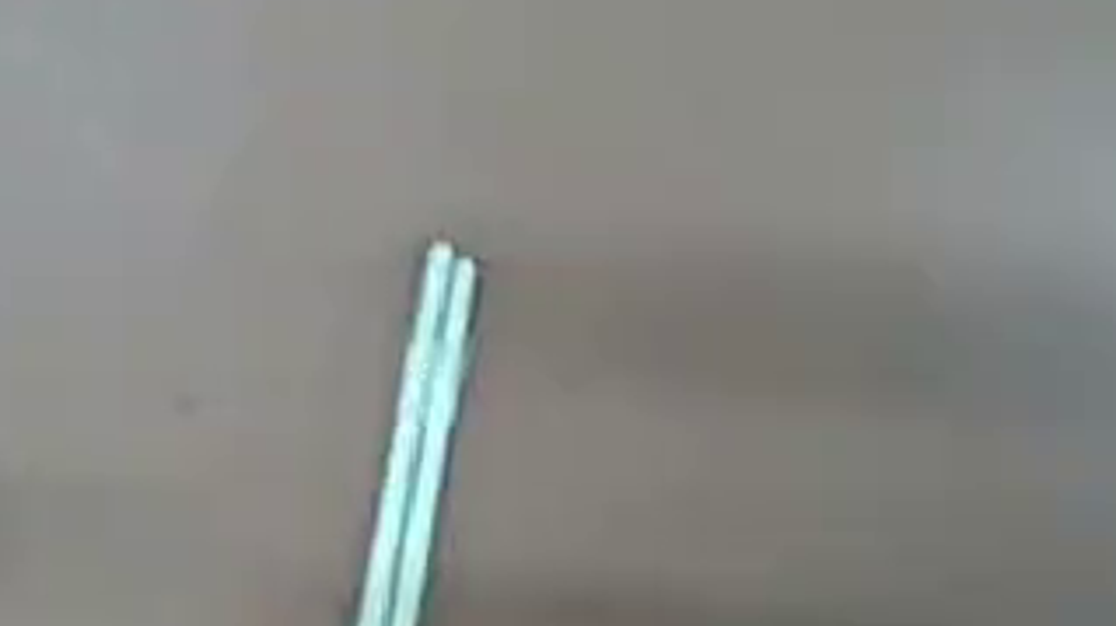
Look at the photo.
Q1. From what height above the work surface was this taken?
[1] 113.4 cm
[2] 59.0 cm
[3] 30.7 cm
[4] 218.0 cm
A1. [3]

